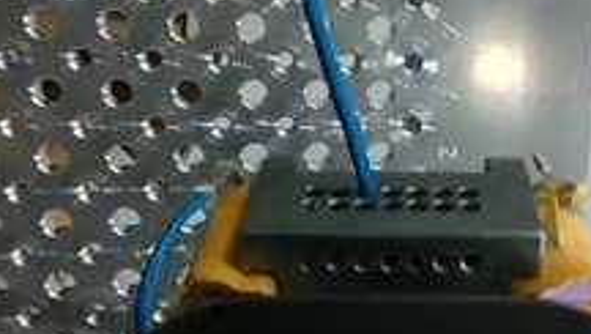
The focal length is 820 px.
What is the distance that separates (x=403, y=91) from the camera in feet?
0.91

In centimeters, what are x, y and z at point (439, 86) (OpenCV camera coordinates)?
(4.9, -2.8, 27.6)

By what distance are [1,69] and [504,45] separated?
0.16 metres

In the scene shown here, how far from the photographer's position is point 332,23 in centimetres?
27.0

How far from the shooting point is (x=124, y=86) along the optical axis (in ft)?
0.85

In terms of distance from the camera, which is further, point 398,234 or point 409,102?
point 409,102

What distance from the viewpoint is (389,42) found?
273mm

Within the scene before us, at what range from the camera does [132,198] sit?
268 mm

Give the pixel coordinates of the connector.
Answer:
(387, 225)

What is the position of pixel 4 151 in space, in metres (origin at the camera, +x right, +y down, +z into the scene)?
(-0.087, -0.004, 0.260)

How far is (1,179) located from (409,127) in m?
0.13

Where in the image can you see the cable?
(318, 31)

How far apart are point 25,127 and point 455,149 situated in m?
0.14

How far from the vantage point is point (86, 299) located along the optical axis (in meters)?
0.28

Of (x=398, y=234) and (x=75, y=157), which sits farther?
(x=75, y=157)

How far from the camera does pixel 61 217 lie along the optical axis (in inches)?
10.55

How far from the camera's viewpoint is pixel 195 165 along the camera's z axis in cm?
26.6

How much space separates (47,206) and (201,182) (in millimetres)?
47
